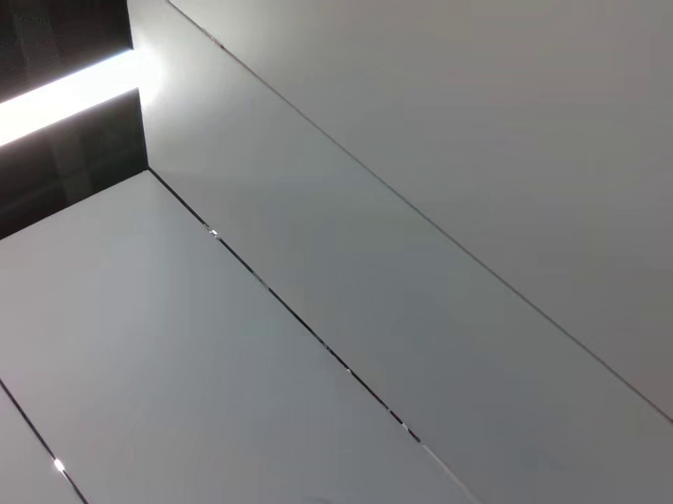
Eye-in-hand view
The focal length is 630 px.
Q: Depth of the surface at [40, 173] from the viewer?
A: That's 246.7 centimetres.
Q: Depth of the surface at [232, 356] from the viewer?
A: That's 97.4 centimetres.
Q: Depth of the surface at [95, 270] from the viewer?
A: That's 104.1 centimetres.
